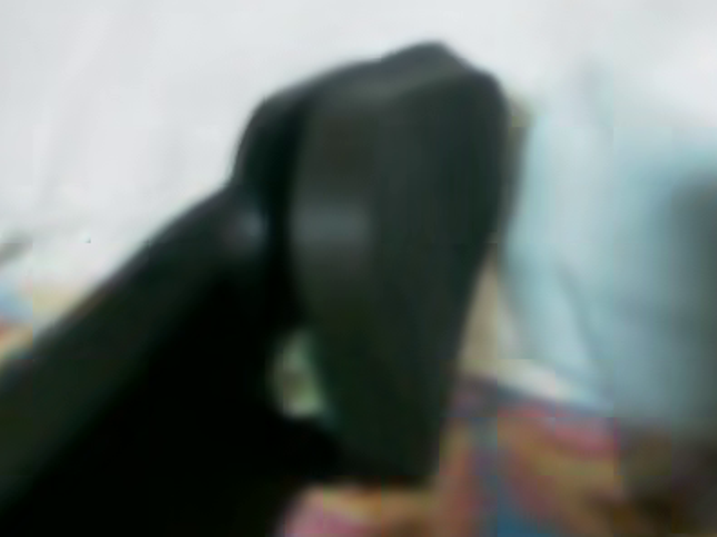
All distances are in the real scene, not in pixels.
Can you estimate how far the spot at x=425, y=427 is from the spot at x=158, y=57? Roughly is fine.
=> roughly 10 cm
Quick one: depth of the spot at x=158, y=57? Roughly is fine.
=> Depth: 17 cm.
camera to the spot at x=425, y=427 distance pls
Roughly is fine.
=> Maybe 10 cm.
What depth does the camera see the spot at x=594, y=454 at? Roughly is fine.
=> About 14 cm from the camera.
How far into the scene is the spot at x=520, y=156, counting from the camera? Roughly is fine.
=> The spot at x=520, y=156 sits about 13 cm away.
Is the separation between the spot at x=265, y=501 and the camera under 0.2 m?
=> Yes.
